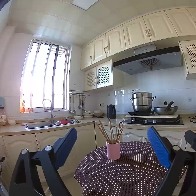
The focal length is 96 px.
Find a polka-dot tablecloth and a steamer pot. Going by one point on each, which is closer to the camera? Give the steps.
Polka-dot tablecloth: pixel (123, 174), depth ≈ 35.5 cm
Steamer pot: pixel (142, 101), depth ≈ 114.9 cm
Comparison: 35.5 < 114.9
Answer: polka-dot tablecloth
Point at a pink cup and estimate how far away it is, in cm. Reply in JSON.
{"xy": [113, 150], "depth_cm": 49.7}
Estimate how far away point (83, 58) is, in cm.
185.2
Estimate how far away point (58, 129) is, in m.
0.947
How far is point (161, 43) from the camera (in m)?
0.945
